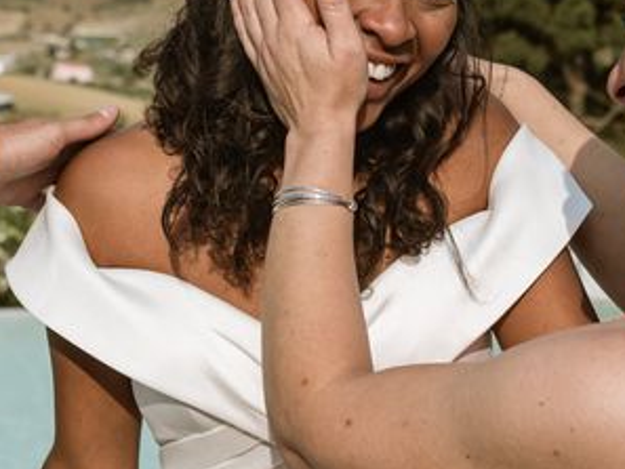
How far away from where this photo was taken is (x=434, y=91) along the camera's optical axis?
2691 millimetres

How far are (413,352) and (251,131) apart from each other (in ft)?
1.52

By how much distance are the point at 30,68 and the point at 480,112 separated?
89.6ft

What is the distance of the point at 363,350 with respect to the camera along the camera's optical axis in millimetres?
1968

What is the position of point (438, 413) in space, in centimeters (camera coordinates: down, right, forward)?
(20, 14, 183)

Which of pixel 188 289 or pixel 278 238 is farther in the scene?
pixel 188 289

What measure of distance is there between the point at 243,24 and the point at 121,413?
70 cm

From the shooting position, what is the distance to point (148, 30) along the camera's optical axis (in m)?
3.39

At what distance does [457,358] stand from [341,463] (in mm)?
638

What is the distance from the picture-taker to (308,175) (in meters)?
2.07

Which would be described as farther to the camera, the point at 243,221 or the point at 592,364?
the point at 243,221

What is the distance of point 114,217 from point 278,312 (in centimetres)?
67

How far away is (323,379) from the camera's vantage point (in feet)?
6.37

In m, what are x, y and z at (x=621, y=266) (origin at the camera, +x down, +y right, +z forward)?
(0.05, 0.51, 2.69)

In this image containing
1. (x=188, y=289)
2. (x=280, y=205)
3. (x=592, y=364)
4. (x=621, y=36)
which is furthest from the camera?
(x=621, y=36)

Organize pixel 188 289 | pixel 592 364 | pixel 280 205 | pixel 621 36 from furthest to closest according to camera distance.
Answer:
pixel 621 36 → pixel 188 289 → pixel 280 205 → pixel 592 364

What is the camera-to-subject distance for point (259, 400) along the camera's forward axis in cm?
244

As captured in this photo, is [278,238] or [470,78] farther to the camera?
[470,78]

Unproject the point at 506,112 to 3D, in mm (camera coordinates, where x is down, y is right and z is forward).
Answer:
(-206, 327, 2754)

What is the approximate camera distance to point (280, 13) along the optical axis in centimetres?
224

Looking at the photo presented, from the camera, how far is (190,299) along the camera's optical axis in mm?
2491

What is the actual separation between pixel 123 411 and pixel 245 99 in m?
0.54

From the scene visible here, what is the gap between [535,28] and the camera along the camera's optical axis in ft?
80.8
